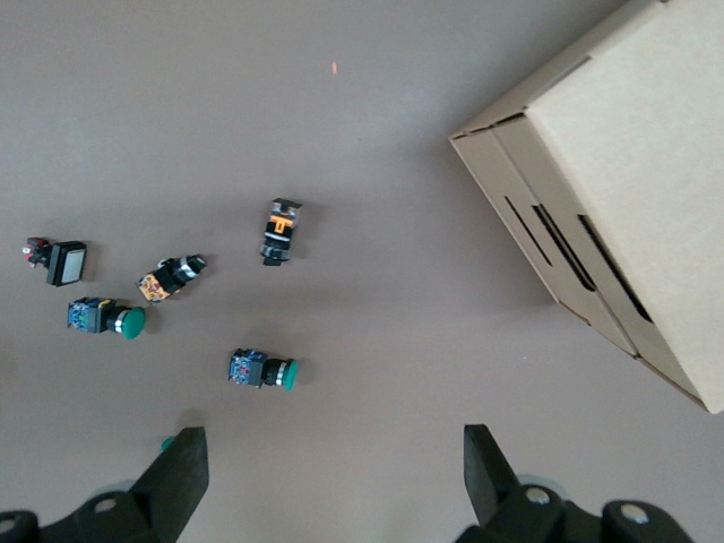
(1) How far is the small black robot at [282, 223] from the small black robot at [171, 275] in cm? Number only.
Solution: 14.8
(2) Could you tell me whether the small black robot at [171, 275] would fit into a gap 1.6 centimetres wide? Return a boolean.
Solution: False
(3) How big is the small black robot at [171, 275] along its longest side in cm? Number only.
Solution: 7.9
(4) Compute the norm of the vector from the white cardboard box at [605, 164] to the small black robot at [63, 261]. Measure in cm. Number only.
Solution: 54.6
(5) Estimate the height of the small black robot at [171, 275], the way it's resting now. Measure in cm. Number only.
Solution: 2.7
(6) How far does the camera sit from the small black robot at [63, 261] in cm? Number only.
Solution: 49.8
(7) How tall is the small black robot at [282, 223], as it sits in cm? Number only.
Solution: 3.6
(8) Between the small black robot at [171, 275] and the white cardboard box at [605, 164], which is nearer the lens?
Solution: white cardboard box
